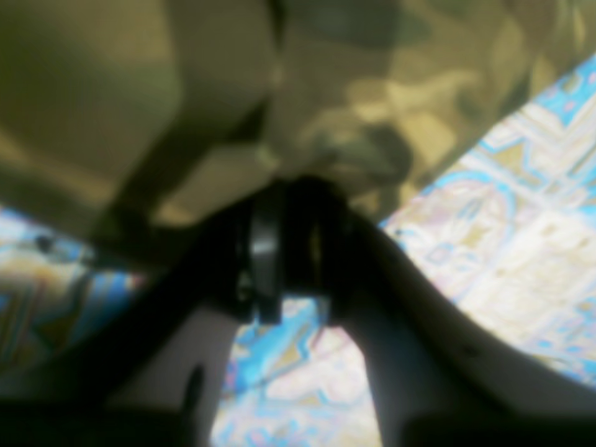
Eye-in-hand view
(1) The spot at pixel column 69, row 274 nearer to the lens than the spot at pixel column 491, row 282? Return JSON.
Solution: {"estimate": true}
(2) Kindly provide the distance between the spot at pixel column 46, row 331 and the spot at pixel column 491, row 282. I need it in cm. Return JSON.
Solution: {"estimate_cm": 21.5}
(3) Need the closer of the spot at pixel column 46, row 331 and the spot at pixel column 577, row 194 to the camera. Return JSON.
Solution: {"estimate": "spot at pixel column 46, row 331"}
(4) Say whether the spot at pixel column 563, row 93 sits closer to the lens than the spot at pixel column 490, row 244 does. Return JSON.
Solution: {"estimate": true}
